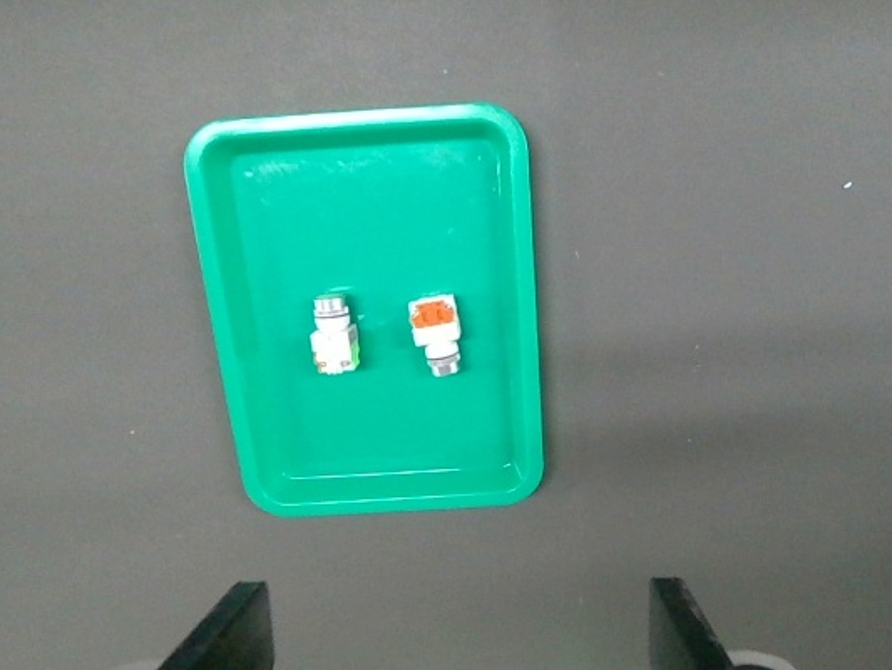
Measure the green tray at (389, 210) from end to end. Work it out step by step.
True size ≈ 32.8 cm
Edges: (353, 113), (379, 509)
Size in the image = √((379 − 353)² + (509 − 113)²) = 397 px
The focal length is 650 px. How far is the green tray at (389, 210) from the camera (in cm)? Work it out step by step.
Distance from the camera = focal length × true size ÷ size in the image = 650 × 32.8 ÷ 397 = 53.7 cm
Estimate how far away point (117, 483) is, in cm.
59.5
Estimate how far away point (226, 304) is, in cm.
52.3
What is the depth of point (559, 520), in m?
0.608
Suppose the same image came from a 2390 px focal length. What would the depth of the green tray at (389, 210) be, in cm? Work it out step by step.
Distance from the camera = focal length × true size ÷ size in the image = 2390 × 32.8 ÷ 397 = 197.5 cm
